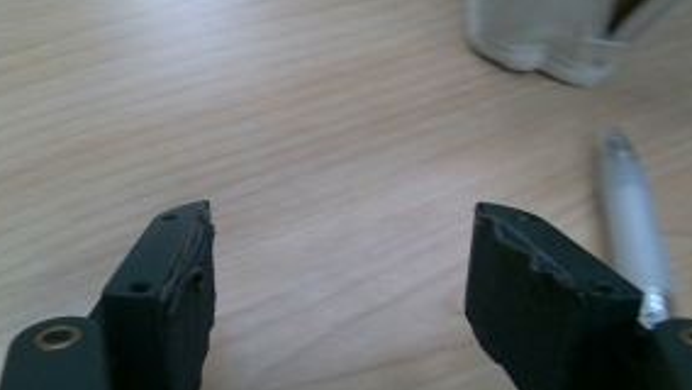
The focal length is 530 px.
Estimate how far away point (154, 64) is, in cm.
16.0
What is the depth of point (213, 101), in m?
0.155
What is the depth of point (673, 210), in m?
0.148
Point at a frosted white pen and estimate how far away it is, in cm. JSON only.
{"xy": [639, 259], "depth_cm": 12.9}
